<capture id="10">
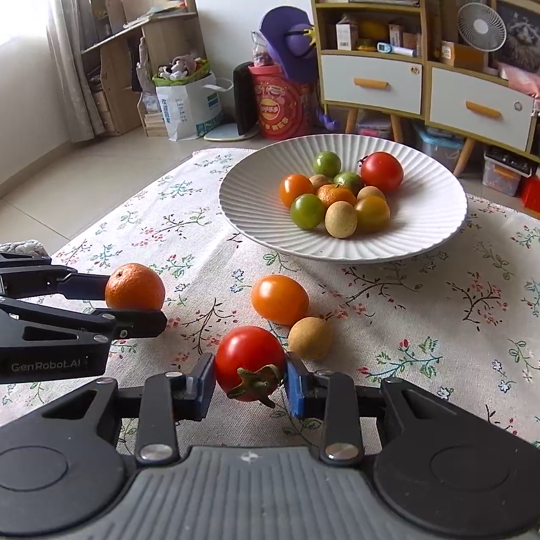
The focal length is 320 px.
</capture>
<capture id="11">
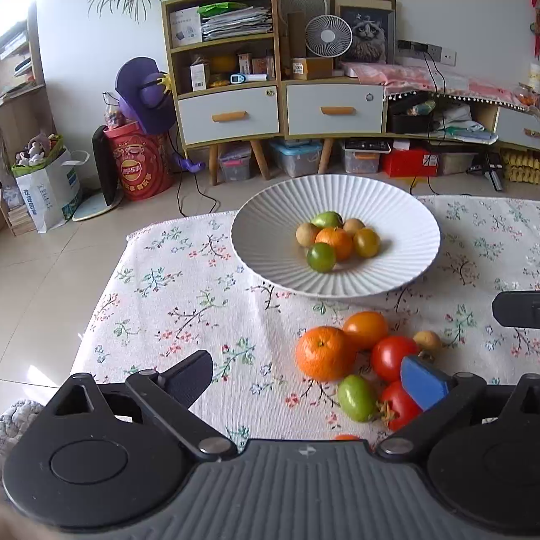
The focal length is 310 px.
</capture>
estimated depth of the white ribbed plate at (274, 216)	337 millimetres
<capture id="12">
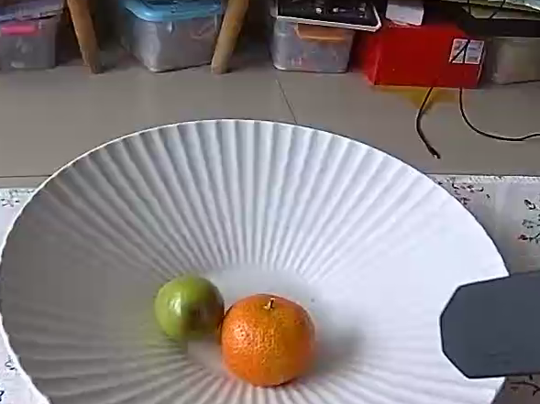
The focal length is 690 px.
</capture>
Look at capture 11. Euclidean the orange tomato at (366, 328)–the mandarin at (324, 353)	42 millimetres
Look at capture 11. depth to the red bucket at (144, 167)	1065 millimetres
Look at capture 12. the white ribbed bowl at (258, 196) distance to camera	329 millimetres
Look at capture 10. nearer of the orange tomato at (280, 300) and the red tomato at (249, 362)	the red tomato
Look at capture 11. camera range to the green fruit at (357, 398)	190 millimetres
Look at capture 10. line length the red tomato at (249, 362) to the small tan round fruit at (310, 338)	52 millimetres
